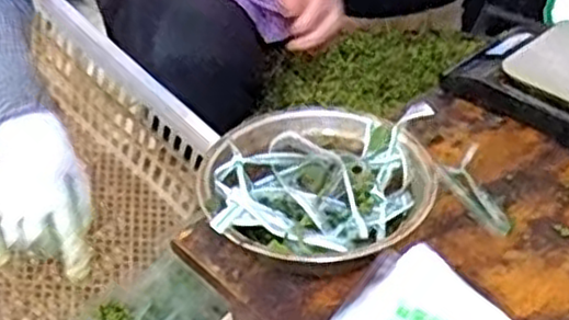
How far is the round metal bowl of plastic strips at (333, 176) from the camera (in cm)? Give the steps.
Edge pixels: (198, 179), (437, 193)
Actual span ≈ 20.3 cm
Apparent span = √((437 - 198)² + (193 - 179)²) = 239 px
Focal length ≈ 810 px
Distance from the camera = focal length · actual span / apparent span = 810 · 20.3 / 239 = 68.8 cm
